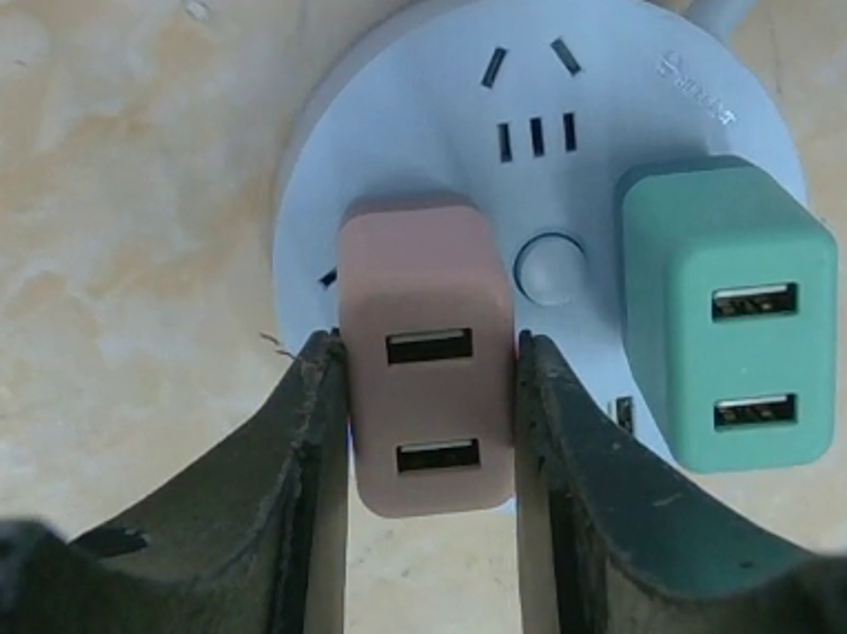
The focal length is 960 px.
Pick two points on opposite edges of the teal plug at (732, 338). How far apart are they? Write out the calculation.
Physical size ≈ 5.1 cm
Opposite edges: (722, 158), (740, 467)
Size in the image = √((740 - 722)² + (467 - 158)²) = 310 px
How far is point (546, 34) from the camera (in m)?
0.171
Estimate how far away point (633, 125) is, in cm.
17.5
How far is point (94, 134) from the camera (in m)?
0.195
